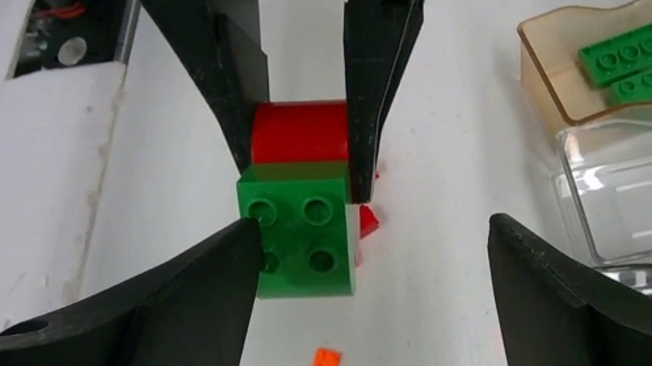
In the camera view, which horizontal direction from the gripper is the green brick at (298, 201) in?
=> left
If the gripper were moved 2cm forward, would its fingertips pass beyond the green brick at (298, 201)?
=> yes
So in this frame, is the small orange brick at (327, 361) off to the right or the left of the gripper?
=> left
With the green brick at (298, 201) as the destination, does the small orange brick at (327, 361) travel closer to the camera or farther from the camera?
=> closer
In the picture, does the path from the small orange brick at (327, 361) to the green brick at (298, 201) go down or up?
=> up
